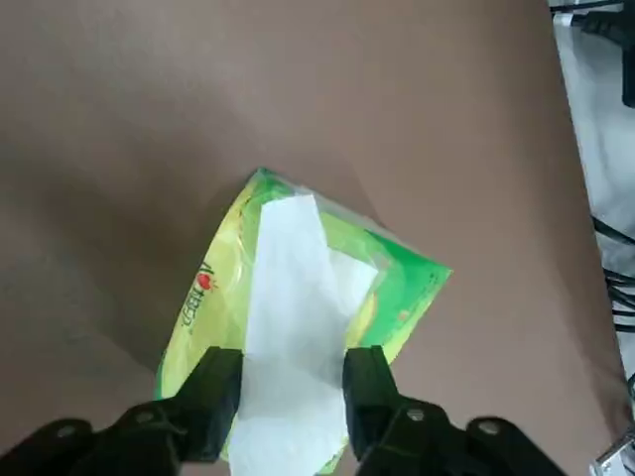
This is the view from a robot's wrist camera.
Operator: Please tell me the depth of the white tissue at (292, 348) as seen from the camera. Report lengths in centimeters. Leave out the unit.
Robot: 14
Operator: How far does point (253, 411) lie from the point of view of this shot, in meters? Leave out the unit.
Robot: 0.15
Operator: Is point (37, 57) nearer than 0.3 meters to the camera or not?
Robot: yes
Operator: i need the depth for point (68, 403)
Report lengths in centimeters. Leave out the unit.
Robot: 20
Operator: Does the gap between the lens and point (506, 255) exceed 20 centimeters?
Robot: yes
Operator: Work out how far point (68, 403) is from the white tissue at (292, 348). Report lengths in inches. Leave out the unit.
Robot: 6
